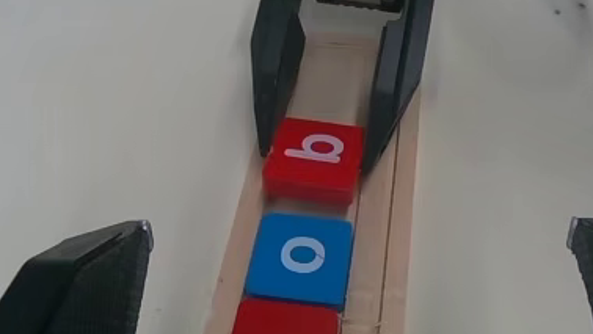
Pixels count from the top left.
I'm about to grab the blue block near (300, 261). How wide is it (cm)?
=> around 3.3cm
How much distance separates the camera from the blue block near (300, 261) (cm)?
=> around 20.8cm
